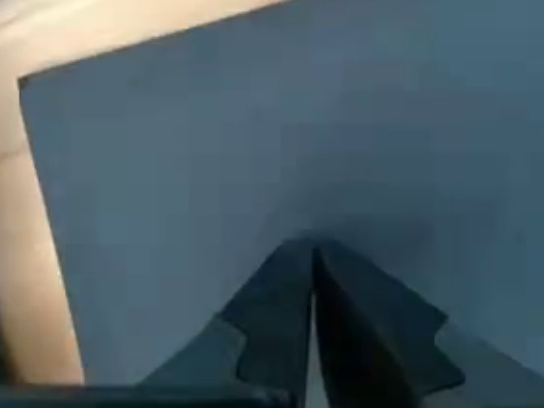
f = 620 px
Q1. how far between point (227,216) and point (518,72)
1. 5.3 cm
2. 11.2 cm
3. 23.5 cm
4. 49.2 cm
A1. 1.

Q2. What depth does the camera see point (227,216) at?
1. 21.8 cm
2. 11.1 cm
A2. 2.

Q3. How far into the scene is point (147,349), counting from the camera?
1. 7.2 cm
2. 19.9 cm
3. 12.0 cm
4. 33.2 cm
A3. 3.

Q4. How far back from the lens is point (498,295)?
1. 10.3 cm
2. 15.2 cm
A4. 1.

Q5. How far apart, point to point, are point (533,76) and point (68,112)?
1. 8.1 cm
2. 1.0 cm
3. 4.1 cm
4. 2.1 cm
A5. 1.

